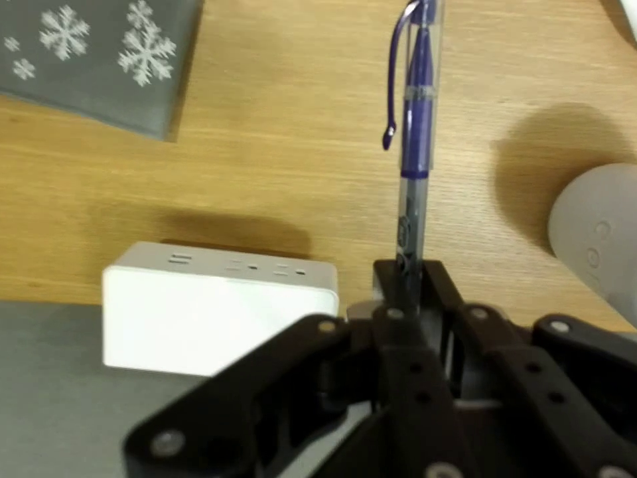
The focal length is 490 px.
What's the distance from my viewpoint to the pen at column 417, row 126? In centimetres, please.
14.4
The cup at column 620, row 218 is how far from the camera? In centimetres, please.
27.4
Say whether the surface at column 606, row 323 is located less than 24 cm from the camera that shot this. Write 1 for yes and 0 for no.
0
How far is the surface at column 340, row 279 from where the picture was taken? In centimetres, please.
37.8
